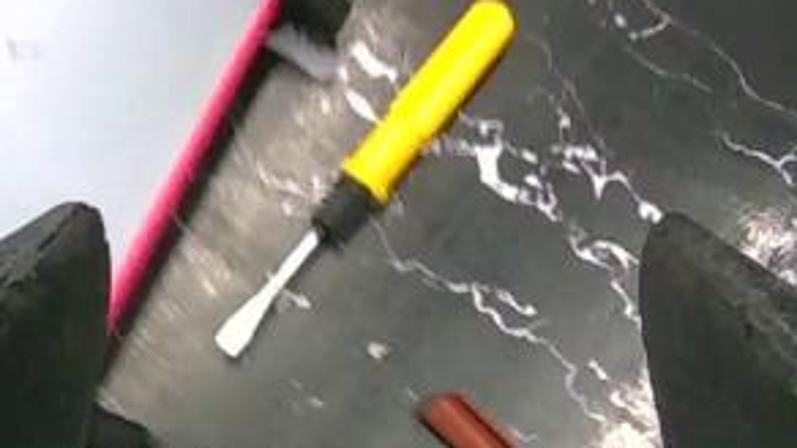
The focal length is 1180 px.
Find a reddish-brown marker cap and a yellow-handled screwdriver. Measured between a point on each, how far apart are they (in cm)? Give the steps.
Reddish-brown marker cap: at (462, 427), depth ≈ 36.6 cm
Yellow-handled screwdriver: at (438, 88), depth ≈ 39.4 cm
Offset across the image ≈ 10.5 cm
Depth offset = 39.4 - 36.6 = 2.8 cm
Straight-line distance = √(offset across the image² + depth offset²) = √(10.5² + 2.8²) = 10.9 cm
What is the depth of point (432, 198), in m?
0.398
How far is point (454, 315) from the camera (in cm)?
38.7
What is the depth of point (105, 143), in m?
0.341
